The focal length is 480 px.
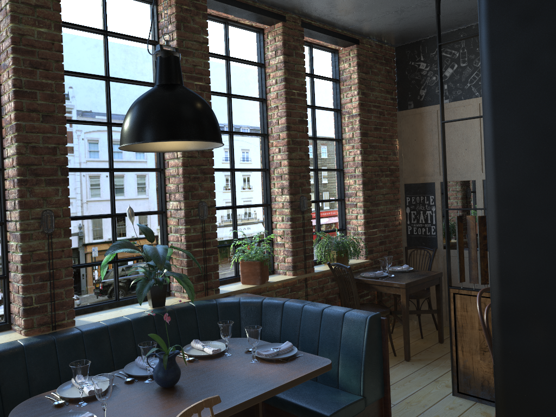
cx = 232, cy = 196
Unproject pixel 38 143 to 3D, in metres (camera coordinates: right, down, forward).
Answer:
(-1.19, -0.33, 2.94)

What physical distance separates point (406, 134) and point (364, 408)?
3.73 metres

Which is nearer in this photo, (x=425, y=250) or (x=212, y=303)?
(x=212, y=303)

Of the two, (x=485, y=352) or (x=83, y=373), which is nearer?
(x=83, y=373)

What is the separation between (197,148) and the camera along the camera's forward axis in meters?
2.64

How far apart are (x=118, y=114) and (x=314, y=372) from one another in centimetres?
231

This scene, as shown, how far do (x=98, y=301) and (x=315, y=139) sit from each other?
2.88m

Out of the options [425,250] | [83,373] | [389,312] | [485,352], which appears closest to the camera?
[83,373]

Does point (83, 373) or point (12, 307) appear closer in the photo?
point (83, 373)

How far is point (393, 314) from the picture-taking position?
189 inches

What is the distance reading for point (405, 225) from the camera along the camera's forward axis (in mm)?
5778

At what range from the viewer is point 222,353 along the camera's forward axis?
113 inches

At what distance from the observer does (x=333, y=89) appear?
5.46 meters

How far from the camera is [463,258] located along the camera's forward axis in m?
3.59

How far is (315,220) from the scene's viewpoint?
517cm

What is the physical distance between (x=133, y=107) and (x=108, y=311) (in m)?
1.74

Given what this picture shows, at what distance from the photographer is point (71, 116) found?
3390 mm

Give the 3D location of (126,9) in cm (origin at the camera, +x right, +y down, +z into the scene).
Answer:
(-82, -145, 371)

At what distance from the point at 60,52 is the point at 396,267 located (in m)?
3.83

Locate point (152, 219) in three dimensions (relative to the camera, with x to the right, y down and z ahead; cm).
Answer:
(-63, 19, 381)

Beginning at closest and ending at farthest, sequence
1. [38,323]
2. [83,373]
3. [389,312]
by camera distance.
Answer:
[83,373]
[38,323]
[389,312]

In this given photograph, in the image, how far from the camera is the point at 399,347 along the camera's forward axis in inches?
189

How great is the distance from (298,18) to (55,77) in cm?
256
